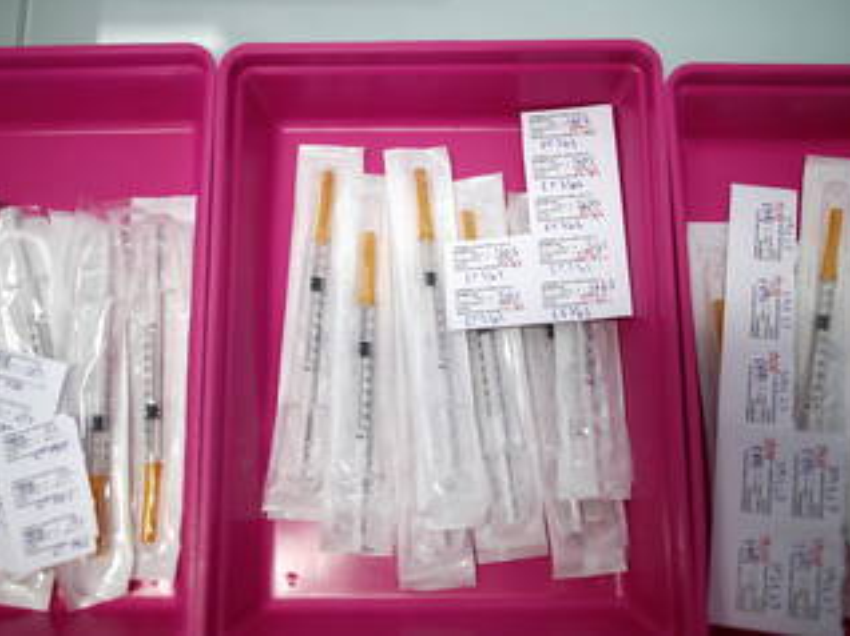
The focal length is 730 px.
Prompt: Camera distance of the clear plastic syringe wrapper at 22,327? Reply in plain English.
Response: About 34.5 centimeters.

